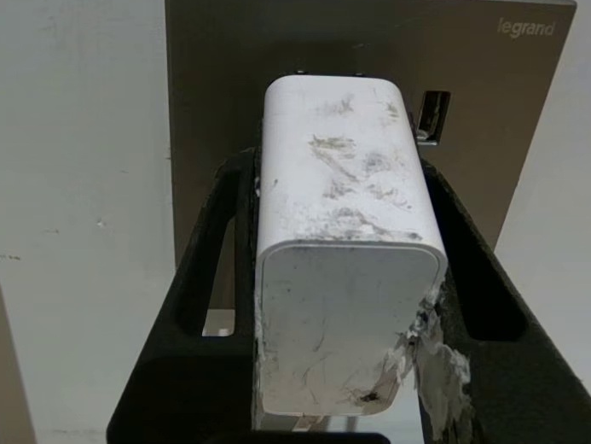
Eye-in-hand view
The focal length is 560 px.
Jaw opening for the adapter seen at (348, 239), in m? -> Looks like 0.031 m.
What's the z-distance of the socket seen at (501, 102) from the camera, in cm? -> Around 13.3 cm.
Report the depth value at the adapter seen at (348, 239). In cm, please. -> 9.0 cm.
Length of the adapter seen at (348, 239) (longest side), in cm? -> That's around 7.2 cm.
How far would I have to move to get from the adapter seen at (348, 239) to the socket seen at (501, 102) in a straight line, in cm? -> Somewhere around 6.7 cm.
